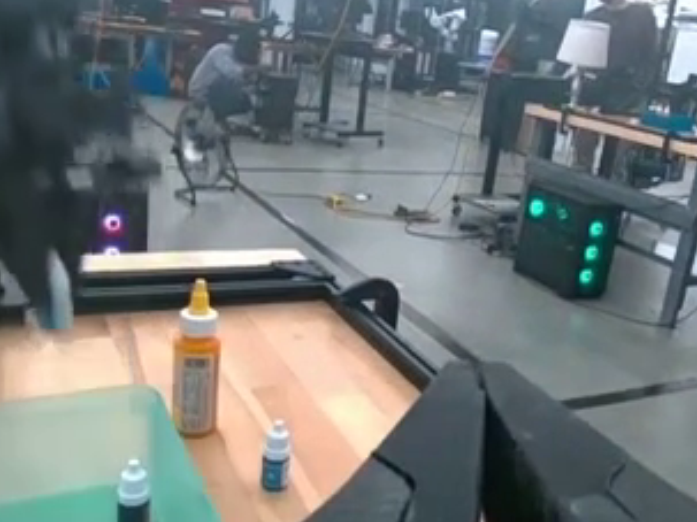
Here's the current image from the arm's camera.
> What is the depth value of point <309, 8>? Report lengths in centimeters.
About 524.7 cm.
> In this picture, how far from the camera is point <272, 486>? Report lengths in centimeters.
About 52.3 cm.
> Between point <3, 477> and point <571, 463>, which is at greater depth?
Point <3, 477>.
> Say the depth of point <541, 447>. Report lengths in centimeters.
About 7.5 cm.
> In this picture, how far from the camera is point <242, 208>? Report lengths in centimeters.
About 415.9 cm.
